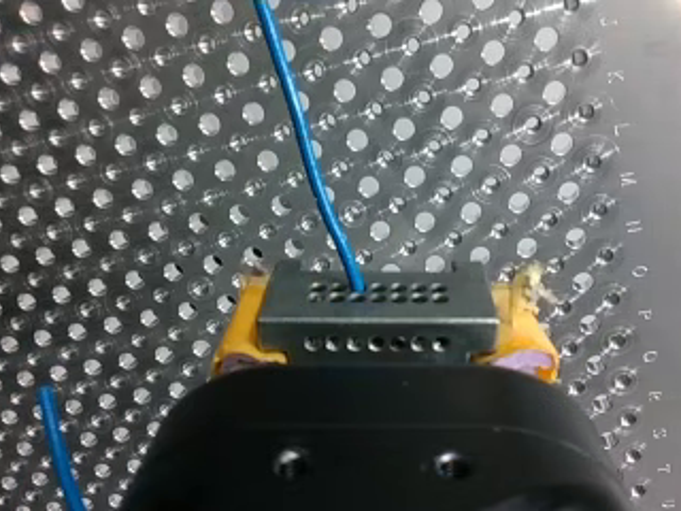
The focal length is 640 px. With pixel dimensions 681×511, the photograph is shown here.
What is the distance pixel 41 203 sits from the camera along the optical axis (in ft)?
0.991

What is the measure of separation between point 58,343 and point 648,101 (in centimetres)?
29.1

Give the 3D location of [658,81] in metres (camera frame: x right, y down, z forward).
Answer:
(0.119, -0.065, 0.235)

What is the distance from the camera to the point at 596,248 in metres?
0.259

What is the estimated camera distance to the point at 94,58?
0.275 meters

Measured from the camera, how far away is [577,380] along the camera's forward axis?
0.280m

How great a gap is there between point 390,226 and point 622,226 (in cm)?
9.5

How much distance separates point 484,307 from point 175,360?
23.4cm

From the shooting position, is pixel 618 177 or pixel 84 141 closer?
pixel 618 177

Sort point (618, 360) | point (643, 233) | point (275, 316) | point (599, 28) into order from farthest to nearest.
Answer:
point (618, 360) → point (643, 233) → point (599, 28) → point (275, 316)

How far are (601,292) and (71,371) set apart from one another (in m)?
0.259

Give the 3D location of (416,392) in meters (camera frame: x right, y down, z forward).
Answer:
(0.010, 0.018, 0.085)

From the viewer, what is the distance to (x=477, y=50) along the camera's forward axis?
0.243 metres

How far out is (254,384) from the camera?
0.088m

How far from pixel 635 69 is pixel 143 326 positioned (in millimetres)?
244

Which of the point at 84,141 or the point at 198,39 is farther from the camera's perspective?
the point at 84,141

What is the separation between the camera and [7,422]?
13.86 inches

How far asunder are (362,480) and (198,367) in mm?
257

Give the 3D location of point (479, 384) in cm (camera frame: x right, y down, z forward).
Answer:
(1.9, 1.7, 8.5)

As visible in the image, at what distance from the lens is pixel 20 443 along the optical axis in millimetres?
357

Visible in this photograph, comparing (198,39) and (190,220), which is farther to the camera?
(190,220)

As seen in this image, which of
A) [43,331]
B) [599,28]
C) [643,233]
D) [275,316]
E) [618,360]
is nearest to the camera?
[275,316]

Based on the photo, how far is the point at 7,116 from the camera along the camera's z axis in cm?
29.0
